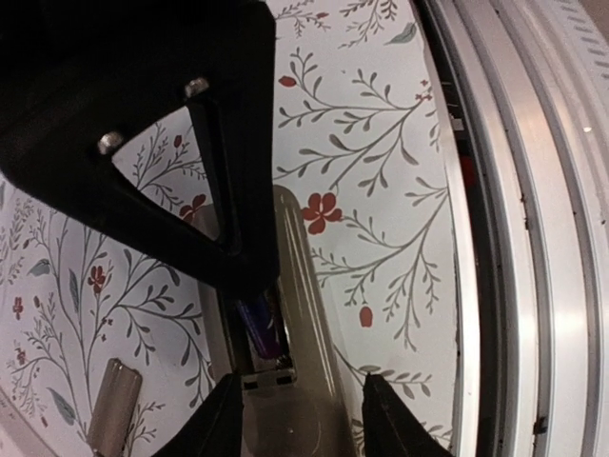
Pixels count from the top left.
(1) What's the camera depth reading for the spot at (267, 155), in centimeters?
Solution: 8.2
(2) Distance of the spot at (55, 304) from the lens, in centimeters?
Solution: 16.1
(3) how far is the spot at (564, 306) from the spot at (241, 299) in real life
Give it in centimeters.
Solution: 13.5
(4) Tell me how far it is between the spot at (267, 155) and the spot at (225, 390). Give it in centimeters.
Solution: 6.5
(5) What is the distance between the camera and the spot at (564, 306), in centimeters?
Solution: 10.7
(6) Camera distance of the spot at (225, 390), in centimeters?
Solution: 8.0
